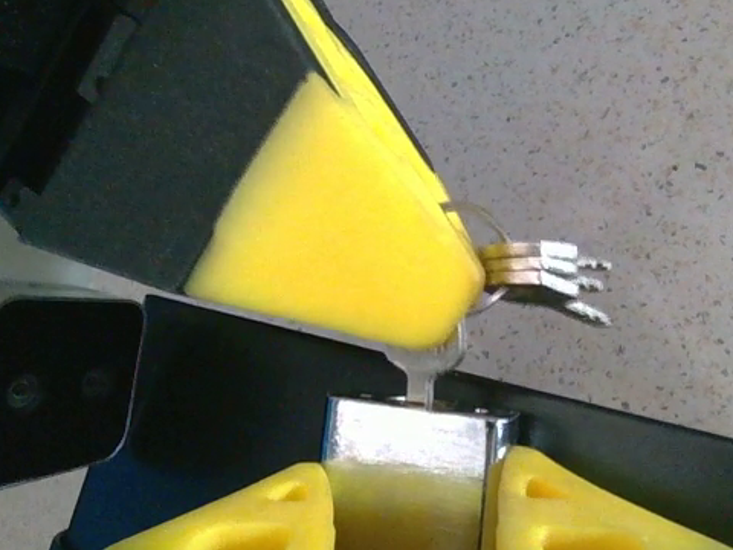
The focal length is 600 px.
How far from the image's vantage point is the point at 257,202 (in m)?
0.080

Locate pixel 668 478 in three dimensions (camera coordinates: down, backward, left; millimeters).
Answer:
(31, -87, -46)

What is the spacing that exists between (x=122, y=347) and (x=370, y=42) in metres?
0.311

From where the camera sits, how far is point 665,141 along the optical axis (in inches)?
10.49

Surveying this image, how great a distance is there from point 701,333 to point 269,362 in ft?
0.630

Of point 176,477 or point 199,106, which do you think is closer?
point 199,106

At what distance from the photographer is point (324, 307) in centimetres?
8.5

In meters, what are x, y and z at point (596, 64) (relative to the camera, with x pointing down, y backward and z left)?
(-0.108, -0.297, -0.118)

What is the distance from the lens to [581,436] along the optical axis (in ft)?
0.311

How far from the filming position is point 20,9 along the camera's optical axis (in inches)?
3.79

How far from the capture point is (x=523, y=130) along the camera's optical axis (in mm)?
313

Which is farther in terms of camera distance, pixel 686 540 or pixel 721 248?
pixel 721 248

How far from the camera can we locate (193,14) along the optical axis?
0.278ft

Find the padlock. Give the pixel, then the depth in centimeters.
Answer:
(410,440), 8.8 centimeters

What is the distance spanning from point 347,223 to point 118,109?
1.52 inches

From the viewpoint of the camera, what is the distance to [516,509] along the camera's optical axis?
7.3cm

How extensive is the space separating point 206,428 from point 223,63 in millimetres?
88

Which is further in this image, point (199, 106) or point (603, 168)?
point (603, 168)
